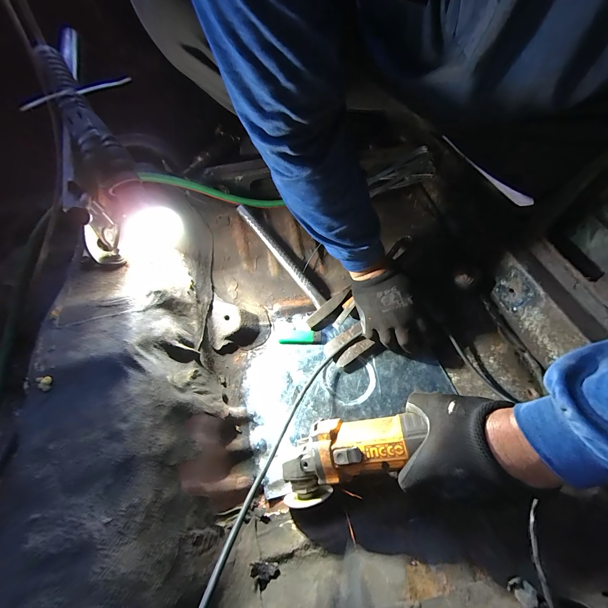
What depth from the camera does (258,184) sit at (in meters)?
0.587

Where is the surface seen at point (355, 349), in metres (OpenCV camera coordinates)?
(0.089, 0.078, 0.472)

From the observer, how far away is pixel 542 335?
1.324 ft

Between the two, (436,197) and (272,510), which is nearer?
(272,510)

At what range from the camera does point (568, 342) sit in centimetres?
37.0

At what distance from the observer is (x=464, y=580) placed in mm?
294

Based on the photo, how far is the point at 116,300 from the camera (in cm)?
32.7

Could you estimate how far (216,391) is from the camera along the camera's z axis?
39.7cm

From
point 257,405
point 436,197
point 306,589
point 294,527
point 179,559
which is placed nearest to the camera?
point 179,559

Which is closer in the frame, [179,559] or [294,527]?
[179,559]

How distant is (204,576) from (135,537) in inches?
3.46

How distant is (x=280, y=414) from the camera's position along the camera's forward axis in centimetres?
43.4

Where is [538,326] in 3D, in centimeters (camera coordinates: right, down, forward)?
(35.0, 3.3, 40.8)

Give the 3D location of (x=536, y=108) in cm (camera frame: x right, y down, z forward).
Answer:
(22.4, -18.9, 26.0)

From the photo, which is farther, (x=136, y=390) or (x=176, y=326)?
(x=176, y=326)

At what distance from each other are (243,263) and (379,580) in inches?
19.51

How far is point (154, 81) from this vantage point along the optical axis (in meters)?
0.568

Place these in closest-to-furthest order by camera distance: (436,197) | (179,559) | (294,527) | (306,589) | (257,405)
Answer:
(179,559), (306,589), (294,527), (257,405), (436,197)

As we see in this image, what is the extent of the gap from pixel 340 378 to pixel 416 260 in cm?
26.5

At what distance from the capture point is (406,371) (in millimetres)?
461

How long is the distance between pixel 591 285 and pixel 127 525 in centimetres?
59.1

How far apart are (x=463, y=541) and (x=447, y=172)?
0.612m

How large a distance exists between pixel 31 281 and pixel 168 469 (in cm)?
36.4
